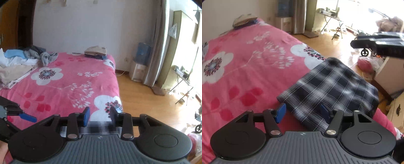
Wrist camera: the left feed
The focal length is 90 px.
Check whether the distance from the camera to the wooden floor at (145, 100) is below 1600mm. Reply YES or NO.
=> YES
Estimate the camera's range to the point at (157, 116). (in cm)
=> 97.3
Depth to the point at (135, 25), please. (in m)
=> 1.309
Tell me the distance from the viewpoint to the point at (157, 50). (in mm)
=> 1210
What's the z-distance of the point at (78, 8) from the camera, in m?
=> 1.220
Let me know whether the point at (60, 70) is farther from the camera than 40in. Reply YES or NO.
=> NO
